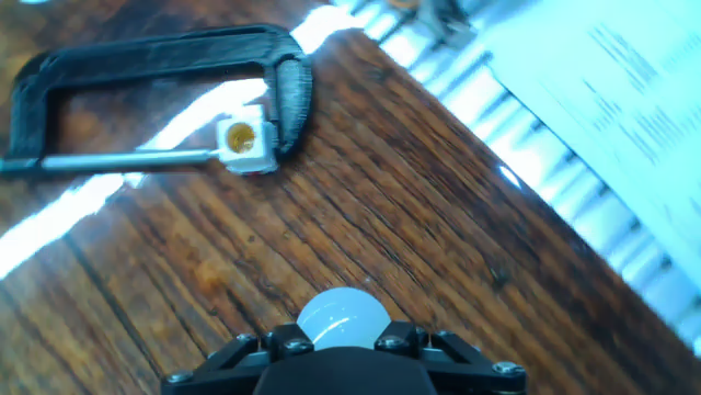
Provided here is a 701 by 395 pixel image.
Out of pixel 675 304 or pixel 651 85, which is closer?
pixel 675 304

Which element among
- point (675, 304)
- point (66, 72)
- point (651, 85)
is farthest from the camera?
point (66, 72)

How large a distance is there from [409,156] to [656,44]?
0.830 ft

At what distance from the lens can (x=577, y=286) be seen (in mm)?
434

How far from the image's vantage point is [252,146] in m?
0.442

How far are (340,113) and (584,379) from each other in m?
0.318

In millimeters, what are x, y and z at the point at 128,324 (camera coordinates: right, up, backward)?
(-208, -121, -459)

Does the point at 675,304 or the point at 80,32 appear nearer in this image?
the point at 675,304

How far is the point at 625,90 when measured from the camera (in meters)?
0.459

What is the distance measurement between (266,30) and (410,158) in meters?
0.187

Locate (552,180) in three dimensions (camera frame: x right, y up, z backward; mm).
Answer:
(181, 11, -451)

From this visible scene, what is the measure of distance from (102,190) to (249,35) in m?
0.207

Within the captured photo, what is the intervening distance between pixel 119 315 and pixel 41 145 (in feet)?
0.601

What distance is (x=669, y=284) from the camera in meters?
0.429

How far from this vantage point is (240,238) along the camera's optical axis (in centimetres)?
46.4

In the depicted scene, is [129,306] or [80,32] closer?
[129,306]

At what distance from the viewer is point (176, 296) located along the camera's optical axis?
460 mm

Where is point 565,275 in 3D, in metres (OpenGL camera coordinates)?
(0.186, -0.073, -0.437)

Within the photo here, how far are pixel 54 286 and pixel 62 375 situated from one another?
82mm

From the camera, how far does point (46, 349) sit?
0.461m

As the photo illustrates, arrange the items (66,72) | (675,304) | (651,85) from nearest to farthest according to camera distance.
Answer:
(675,304) → (651,85) → (66,72)

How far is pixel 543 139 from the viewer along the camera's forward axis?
0.458 metres

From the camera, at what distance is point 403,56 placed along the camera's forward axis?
1.578 feet
